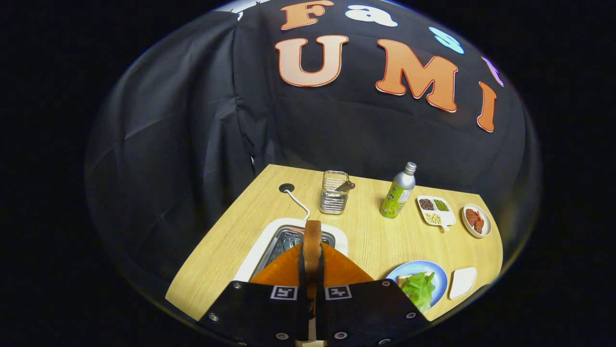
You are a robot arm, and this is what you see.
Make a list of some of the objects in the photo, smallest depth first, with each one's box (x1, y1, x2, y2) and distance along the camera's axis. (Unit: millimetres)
white divided dish: [233, 218, 348, 282], 151 mm
metal wire basket: [320, 171, 349, 214], 423 mm

